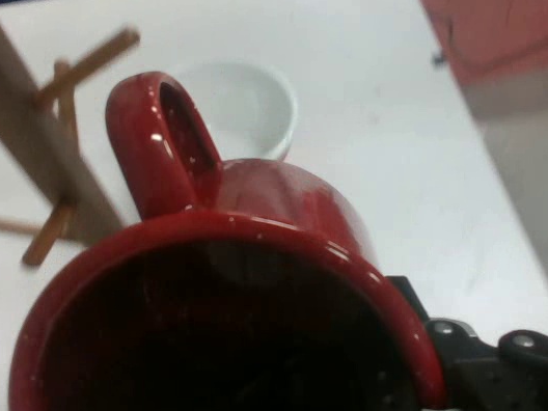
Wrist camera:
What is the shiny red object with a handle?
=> It is a red mug.
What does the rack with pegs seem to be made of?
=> Wood
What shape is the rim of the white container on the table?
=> Round
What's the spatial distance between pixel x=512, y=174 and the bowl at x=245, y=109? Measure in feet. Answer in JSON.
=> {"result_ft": 3}
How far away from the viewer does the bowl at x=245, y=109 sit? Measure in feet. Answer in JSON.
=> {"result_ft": 2}
